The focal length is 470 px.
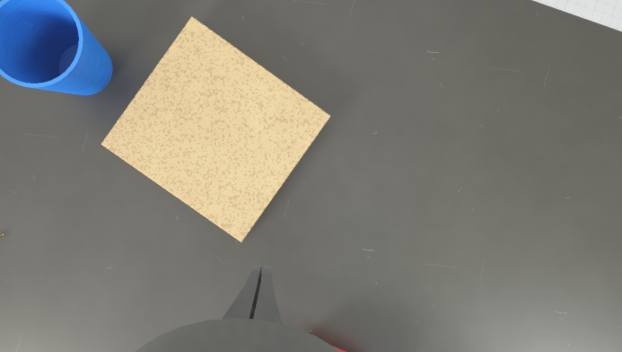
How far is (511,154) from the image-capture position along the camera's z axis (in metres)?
0.47

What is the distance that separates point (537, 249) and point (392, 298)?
150 mm

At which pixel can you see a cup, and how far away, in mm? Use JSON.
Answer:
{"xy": [45, 45], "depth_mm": 409}

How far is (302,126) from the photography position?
1.392 feet

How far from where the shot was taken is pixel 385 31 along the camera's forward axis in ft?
1.51

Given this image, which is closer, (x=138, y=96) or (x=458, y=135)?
(x=138, y=96)

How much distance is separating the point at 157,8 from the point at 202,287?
268 millimetres

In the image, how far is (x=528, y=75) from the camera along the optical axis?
1.534 feet

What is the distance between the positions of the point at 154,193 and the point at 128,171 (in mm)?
32

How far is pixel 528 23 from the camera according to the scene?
46.8 cm

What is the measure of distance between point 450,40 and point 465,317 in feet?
0.88

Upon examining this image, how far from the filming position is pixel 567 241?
1.537 ft

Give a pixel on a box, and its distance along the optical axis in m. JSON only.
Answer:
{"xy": [215, 129], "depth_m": 0.419}

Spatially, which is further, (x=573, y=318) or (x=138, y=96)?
(x=573, y=318)

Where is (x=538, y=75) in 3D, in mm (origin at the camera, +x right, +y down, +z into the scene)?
(220, -97, 468)

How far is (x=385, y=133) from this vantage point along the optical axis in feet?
1.50

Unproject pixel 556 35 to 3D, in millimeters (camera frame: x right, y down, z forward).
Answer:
(238, -136, 470)

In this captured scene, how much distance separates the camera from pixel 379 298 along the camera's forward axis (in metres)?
0.46
